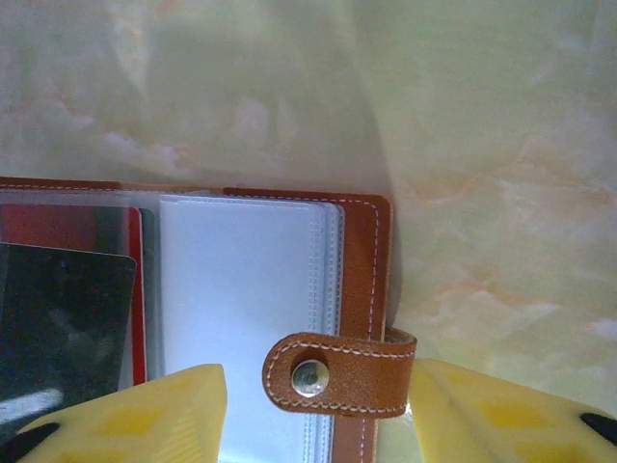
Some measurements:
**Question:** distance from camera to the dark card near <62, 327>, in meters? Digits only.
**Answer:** 0.123

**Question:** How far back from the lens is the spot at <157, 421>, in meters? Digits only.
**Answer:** 0.066

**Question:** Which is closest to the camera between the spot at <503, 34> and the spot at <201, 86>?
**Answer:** spot at <503, 34>

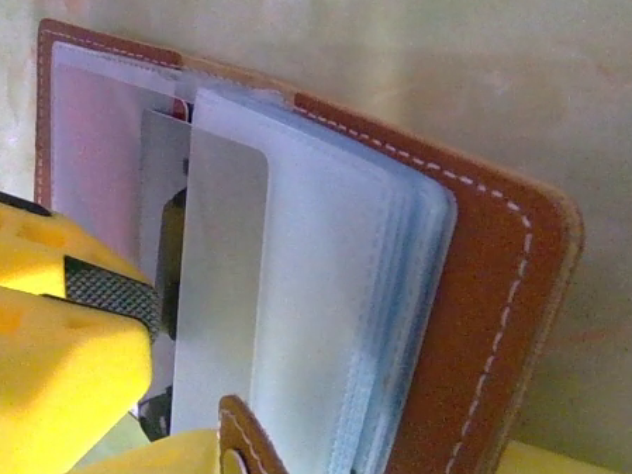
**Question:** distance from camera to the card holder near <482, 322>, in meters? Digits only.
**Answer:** 0.065

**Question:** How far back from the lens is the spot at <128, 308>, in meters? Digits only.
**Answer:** 0.126

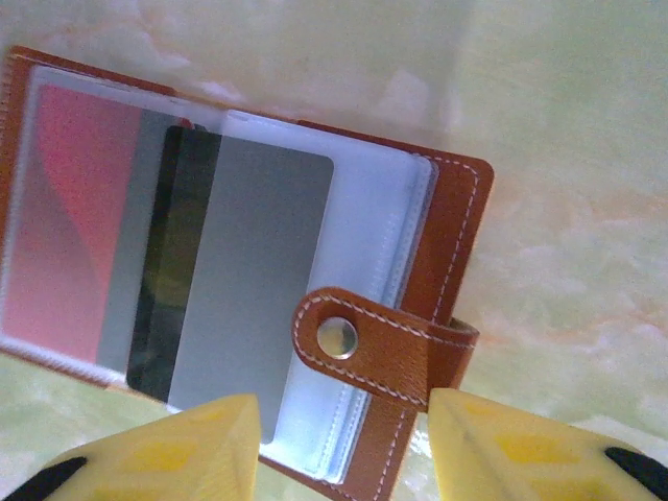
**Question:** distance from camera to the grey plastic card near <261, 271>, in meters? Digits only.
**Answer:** 0.117

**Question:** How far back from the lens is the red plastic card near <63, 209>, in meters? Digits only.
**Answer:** 0.130

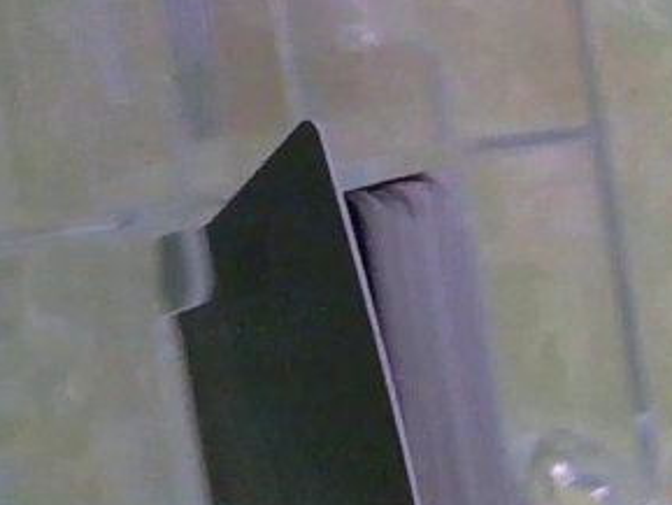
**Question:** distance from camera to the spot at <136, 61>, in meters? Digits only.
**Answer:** 0.188

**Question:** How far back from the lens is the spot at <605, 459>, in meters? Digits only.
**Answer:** 0.229

